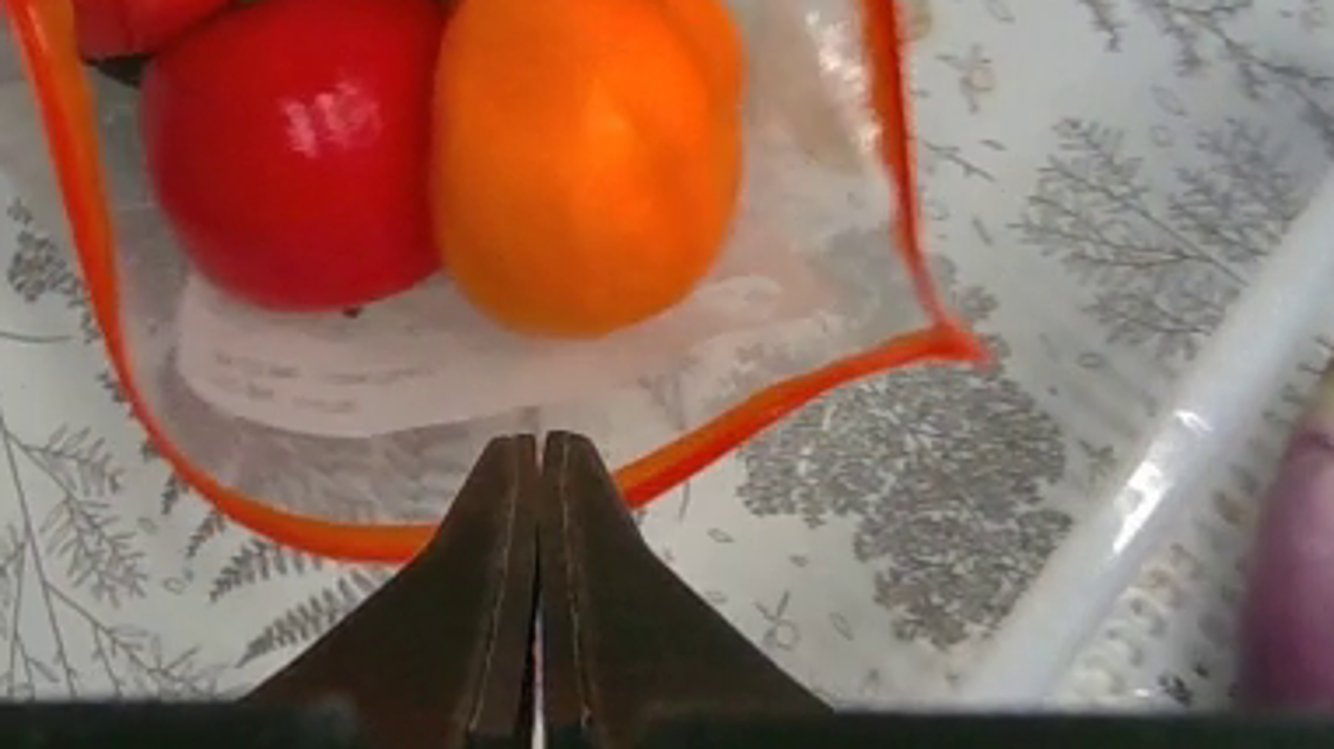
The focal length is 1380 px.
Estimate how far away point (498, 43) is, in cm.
26.0
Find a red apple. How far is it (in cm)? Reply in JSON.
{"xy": [285, 117], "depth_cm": 26.5}
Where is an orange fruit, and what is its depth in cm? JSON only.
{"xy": [596, 64], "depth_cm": 25.5}
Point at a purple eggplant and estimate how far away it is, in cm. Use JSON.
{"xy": [1328, 610], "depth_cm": 33.6}
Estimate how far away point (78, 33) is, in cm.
25.5
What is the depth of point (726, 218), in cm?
28.1
